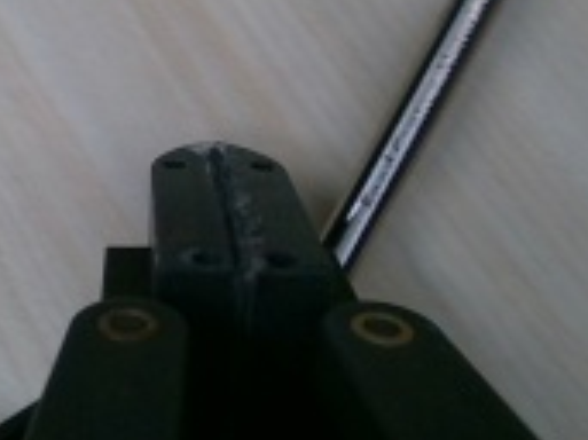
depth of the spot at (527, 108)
12.0 centimeters
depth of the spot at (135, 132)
11.7 centimeters
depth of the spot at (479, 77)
12.0 centimeters
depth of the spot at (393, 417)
6.2 centimeters
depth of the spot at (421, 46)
12.0 centimeters
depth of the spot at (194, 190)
8.8 centimeters
